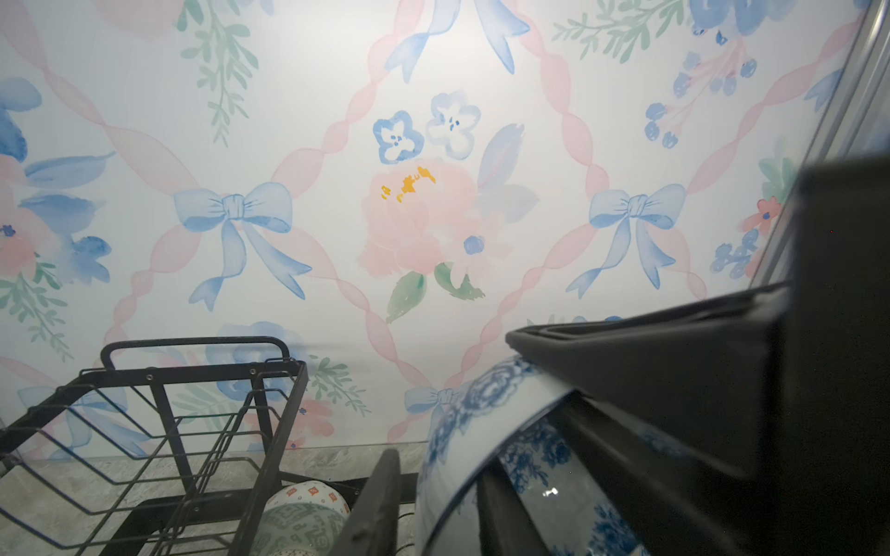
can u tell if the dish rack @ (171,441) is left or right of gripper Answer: Left
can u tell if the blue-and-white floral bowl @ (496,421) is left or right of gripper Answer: Right
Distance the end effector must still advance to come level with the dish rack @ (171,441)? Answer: Approx. 17.6 cm
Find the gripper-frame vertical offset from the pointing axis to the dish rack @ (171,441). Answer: Down 20.7 cm
